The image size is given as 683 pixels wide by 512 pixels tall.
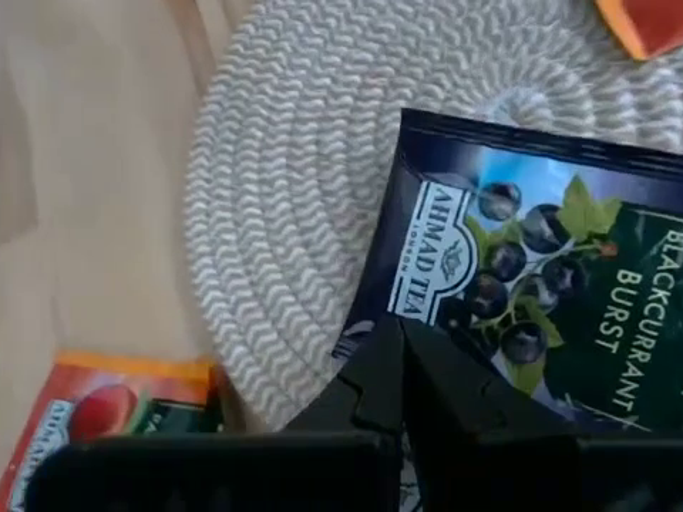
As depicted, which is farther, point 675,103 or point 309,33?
point 309,33

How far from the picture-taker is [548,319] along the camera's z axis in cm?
9.3

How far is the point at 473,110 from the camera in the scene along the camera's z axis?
0.118m

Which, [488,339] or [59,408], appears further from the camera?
[59,408]

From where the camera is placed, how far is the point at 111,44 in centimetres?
19.5

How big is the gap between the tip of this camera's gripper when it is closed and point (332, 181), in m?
0.048

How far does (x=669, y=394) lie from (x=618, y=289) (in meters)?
0.022

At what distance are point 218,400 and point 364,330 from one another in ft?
0.162

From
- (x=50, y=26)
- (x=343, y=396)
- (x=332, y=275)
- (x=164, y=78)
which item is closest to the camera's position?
(x=343, y=396)

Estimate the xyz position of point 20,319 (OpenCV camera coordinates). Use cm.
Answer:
(-12.0, 2.4, 17.7)

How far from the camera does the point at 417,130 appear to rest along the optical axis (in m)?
0.109

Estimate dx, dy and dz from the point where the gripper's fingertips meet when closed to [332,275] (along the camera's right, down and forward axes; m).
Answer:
(-0.017, -0.014, 0.015)

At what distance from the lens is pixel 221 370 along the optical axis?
0.438 ft

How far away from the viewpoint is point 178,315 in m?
0.147

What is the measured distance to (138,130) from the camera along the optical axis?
17.6 cm

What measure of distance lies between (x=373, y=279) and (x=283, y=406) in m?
0.040

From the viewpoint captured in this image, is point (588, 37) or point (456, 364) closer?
point (456, 364)

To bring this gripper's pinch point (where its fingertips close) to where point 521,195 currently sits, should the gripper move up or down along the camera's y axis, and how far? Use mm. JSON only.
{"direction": "up", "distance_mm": 32}

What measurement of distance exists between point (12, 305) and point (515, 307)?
0.604ft

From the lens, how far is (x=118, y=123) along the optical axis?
0.181m

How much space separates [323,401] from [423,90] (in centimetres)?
9.2

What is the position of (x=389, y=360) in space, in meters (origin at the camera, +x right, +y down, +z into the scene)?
(0.008, 0.018, 0.080)

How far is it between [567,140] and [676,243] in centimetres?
3.0

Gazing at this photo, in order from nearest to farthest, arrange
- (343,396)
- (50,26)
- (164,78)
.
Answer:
(343,396)
(164,78)
(50,26)

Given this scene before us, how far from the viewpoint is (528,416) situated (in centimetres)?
6.0

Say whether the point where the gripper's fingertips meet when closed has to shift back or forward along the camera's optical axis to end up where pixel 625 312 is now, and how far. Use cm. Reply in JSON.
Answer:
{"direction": "back", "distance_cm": 2.1}

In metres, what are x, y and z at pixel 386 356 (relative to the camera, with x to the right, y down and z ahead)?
(0.008, 0.018, 0.082)
